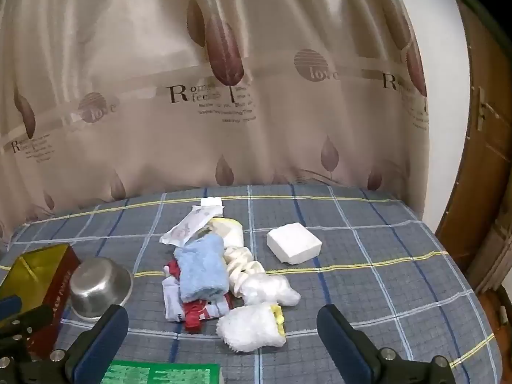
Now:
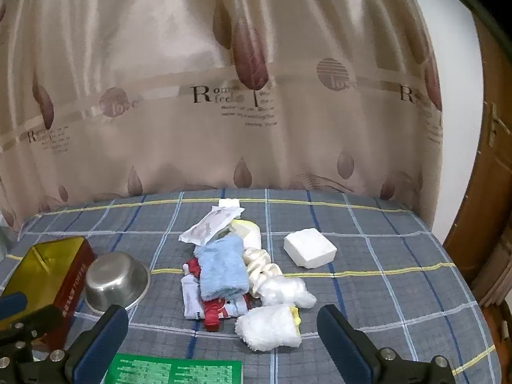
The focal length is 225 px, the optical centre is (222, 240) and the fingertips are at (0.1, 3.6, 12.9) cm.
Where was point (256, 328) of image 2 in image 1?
[237, 328]
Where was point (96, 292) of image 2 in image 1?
[80, 298]
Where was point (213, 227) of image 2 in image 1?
[192, 227]
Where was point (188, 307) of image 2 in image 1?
[169, 309]
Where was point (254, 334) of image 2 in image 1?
[235, 335]
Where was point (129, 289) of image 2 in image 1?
[113, 293]
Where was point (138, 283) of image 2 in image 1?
[121, 287]
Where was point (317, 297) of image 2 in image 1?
[301, 294]
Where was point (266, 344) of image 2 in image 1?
[248, 345]
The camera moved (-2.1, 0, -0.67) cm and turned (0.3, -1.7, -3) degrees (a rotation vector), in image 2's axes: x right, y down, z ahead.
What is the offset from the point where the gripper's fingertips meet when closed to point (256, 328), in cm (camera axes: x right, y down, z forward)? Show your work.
Same point in image 1: (237, 328)
Lens distortion: too large to triangulate
Estimated depth ≈ 24.1 cm
Right of the camera ≈ 3.9 cm
Down from the camera ≈ 10.0 cm
From the fingertips = (right, down, depth) − fingertips = (3.9, 10.0, 24.1) − (0.1, 3.6, 12.9) = (3.8, 6.4, 11.2) cm
Between the fingers? no
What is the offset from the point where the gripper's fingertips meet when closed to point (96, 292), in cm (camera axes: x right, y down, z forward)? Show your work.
Same point in image 1: (80, 298)
Lens distortion: too large to triangulate
Estimated depth ≈ 30.2 cm
Right of the camera ≈ -19.5 cm
Down from the camera ≈ 8.0 cm
From the fingertips = (right, down, depth) − fingertips = (-19.5, 8.0, 30.2) − (0.1, 3.6, 12.9) = (-19.6, 4.4, 17.3) cm
Between the fingers? no
